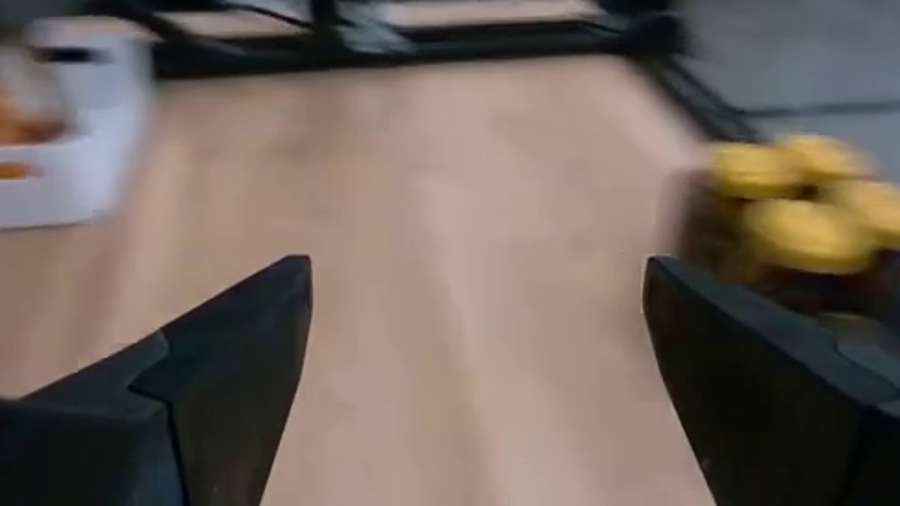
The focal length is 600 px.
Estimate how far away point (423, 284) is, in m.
0.440
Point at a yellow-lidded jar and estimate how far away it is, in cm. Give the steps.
Pixel: (749, 173)
Endpoints: (680, 239), (774, 149)
Apparent span = √((774 - 680)² + (239 - 149)²) = 130 px
True span ≈ 8.2 cm
Distance = focal length × true span / apparent span = 600 × 8.2 / 130 = 37.8 cm
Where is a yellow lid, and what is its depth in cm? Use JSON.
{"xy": [808, 236], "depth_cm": 32.5}
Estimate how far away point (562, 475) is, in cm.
33.1
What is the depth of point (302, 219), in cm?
49.3
